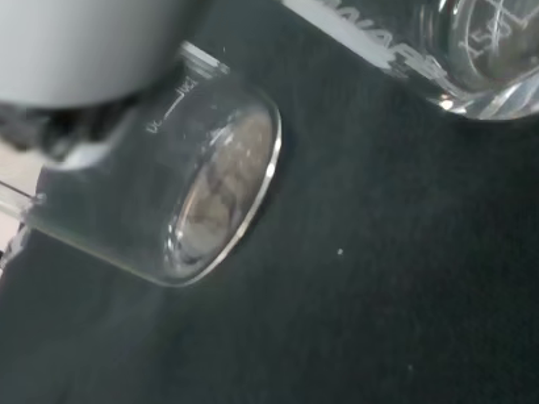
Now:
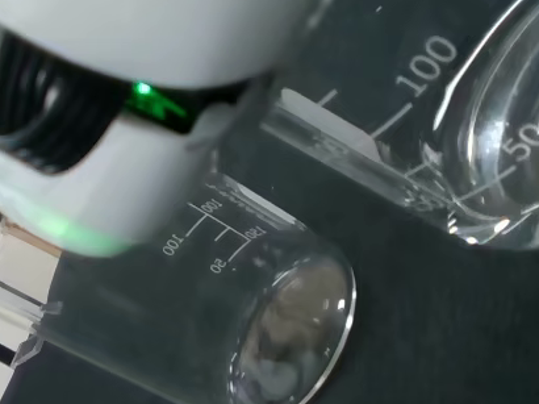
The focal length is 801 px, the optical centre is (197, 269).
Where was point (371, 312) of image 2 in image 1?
[292, 155]
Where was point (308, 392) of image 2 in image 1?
[230, 241]
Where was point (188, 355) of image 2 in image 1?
[115, 212]
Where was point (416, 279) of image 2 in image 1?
[331, 116]
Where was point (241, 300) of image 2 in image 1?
[172, 157]
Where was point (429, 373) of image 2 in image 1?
[332, 204]
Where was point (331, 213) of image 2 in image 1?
[269, 66]
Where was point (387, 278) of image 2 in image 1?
[307, 120]
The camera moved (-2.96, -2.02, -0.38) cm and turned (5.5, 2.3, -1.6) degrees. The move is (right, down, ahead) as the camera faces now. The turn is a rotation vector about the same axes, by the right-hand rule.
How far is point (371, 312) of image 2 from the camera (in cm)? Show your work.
Same point in image 1: (292, 155)
Lens distortion: small
With the camera's turn undone = (292, 155) rotated by (-5.5, -2.3, 1.6) degrees = (261, 235)
Shift in x = 261 - 371 = -110 px
Pixels from centre = 261 - 197 = 64 px
Depth = (focal length * move right - pixels from centre * move ahead) / shift = (801 * (-2.96) - 64 * (-0.38)) / (-110) = (-2370.96 - (-24.32)) / (-110) = -2346.64 / (-110) = 21.3 cm
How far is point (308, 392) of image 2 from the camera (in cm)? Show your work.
Same point in image 1: (230, 241)
Lens distortion: small
With the camera's turn undone = (230, 241) rotated by (-5.5, -2.3, 1.6) degrees = (198, 318)
Shift in x = 198 - 308 = -110 px
Pixels from centre = 198 - 197 = 1 px
Depth = (focal length * move right - pixels from centre * move ahead) / shift = (801 * (-2.96) - 1 * (-0.38)) / (-110) = (-2370.96 - (-0.38)) / (-110) = -2370.58 / (-110) = 21.6 cm
